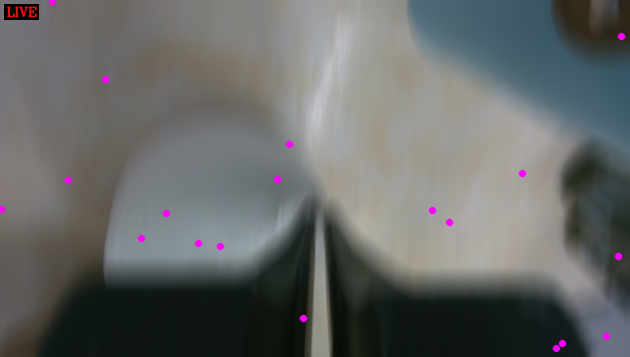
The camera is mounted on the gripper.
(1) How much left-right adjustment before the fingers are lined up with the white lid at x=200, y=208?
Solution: The off-center distance of the white lid at x=200, y=208 from the gripper centerline is 5.7 cm left.
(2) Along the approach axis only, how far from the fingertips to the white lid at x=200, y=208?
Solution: The forward distance from the fingertips along the gripper's axis to the white lid at x=200, y=208 is 0.7 cm.
